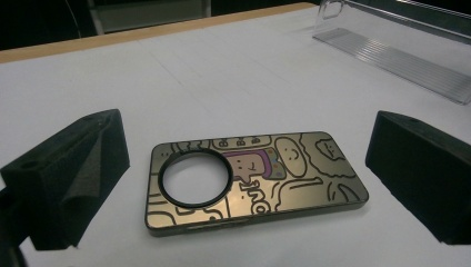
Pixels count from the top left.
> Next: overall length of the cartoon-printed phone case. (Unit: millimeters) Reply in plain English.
Maybe 164mm.
